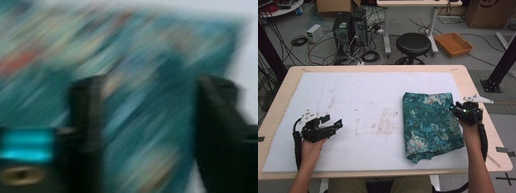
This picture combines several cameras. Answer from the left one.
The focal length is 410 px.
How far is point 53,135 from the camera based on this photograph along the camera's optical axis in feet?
0.279

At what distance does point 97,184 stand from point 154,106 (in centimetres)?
9.9

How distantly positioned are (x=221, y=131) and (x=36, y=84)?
0.120 meters

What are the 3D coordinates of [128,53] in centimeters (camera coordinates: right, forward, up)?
(-0.1, 19.5, 2.0)

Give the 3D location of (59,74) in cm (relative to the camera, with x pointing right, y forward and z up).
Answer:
(-3.3, 19.4, 1.0)

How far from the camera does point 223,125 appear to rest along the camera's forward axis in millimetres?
88

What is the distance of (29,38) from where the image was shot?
0.203 metres

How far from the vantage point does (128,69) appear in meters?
0.191

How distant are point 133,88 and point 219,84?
83 mm

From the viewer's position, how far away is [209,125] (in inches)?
3.79

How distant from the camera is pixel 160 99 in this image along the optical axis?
0.180 meters

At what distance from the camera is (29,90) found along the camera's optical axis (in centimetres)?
18.9

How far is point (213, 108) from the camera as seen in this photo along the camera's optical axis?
94mm

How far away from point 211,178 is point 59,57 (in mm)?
121

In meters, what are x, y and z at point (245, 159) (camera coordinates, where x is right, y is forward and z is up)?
(0.022, 0.080, -0.012)

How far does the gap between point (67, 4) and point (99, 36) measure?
56 mm

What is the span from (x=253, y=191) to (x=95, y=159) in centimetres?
3.2

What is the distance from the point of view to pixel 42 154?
8.1cm
